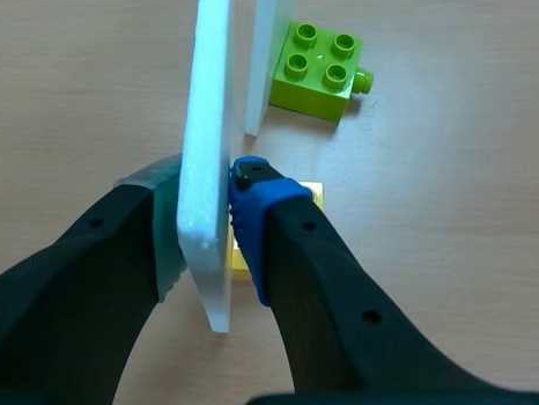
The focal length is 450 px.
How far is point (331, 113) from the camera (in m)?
0.197
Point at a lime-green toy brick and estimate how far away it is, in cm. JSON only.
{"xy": [317, 76], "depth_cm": 18.7}
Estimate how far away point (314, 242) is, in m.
0.081
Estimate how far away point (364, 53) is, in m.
0.219
